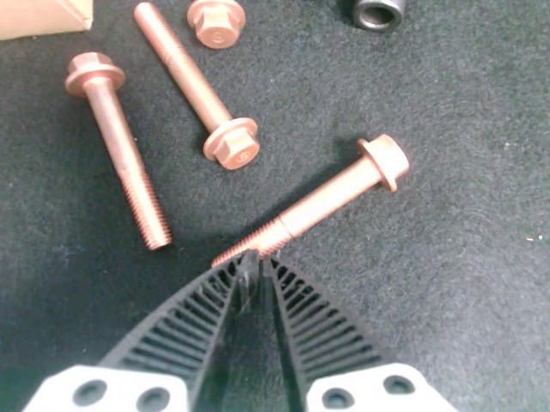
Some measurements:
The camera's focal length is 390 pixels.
how far away is the point at (143, 192) from the camera in this shot
(in meters) Round it.

Depth: 0.14 m.

Is the point at (462, 15) in excess of 0.4 m from the lens?

nope

Depth-wise, the point at (300, 348) or the point at (152, 290): which comes first?

The closer one is the point at (300, 348).

